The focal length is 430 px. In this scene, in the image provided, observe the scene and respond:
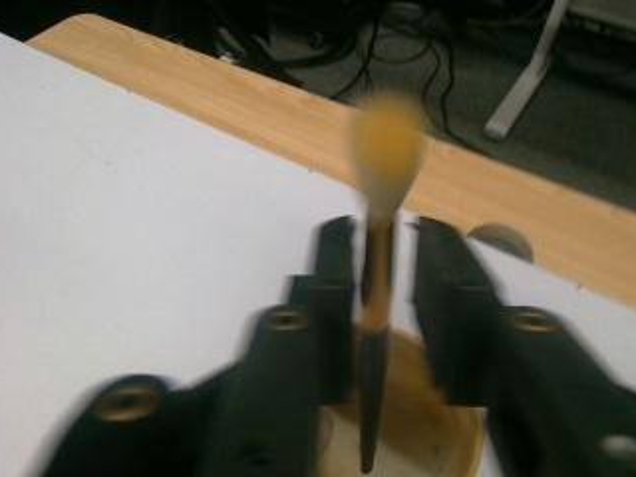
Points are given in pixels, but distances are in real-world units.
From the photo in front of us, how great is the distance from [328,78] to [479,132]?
559 mm

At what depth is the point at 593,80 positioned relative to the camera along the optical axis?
144.6 centimetres

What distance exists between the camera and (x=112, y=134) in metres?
0.37

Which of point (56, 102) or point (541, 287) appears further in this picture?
point (56, 102)

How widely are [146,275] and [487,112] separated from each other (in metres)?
1.36

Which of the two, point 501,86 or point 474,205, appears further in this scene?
point 501,86

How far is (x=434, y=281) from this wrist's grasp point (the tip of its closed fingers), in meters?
0.03

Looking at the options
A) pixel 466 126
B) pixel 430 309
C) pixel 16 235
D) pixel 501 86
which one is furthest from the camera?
pixel 501 86

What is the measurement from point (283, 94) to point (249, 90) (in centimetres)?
3.4

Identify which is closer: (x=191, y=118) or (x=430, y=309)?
(x=430, y=309)

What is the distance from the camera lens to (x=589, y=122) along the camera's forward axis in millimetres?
1331

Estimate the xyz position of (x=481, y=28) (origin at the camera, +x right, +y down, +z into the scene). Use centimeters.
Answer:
(65.1, -83.2, 166.5)

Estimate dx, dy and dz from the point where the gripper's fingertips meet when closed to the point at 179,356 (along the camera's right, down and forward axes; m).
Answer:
(-0.095, 0.059, 0.141)

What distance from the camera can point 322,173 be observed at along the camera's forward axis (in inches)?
13.94

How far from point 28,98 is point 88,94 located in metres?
0.05

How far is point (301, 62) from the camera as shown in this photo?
1566 mm

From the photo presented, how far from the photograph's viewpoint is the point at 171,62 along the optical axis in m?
0.46

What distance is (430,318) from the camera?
89 millimetres

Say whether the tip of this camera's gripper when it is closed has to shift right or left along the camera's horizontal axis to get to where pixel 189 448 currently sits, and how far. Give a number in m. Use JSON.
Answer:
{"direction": "left", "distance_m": 0.035}

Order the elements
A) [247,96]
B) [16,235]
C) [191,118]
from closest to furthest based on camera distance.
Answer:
[16,235], [191,118], [247,96]

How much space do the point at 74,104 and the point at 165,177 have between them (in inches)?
5.43

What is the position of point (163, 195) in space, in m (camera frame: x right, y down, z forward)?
(-0.113, -0.031, 0.326)

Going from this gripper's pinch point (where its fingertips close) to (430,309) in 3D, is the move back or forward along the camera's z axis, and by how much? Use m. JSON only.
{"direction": "back", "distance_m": 0.022}

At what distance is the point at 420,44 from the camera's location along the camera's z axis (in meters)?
1.62

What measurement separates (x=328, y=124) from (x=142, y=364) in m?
0.25

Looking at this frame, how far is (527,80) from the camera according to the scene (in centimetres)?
141.0

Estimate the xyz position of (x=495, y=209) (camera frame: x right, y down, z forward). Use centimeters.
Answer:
(13.6, -2.2, 32.1)
